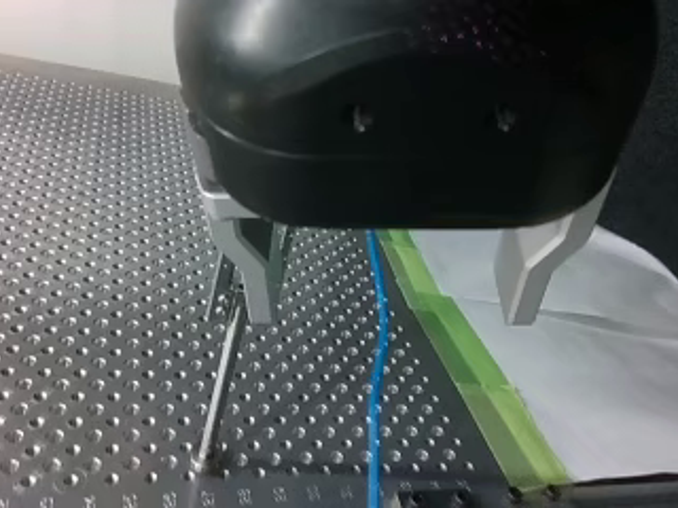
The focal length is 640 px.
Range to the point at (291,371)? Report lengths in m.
0.449
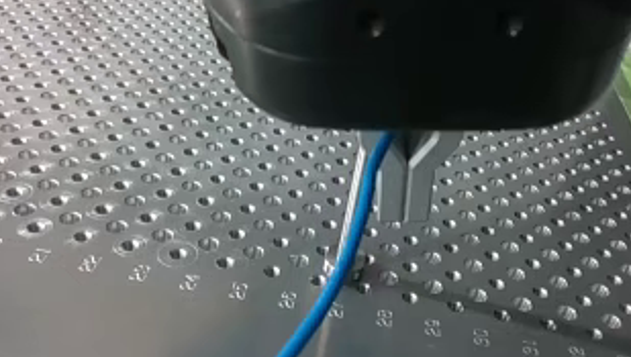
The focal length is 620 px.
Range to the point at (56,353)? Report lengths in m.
0.217
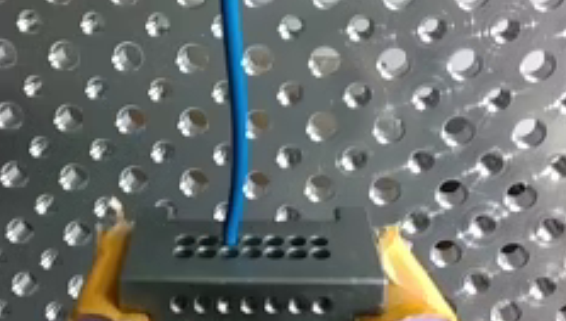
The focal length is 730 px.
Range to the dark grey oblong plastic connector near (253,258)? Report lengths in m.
0.117
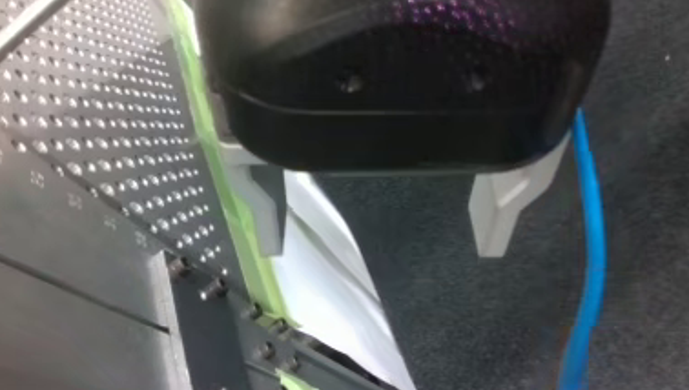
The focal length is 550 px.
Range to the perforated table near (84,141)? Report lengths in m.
0.301
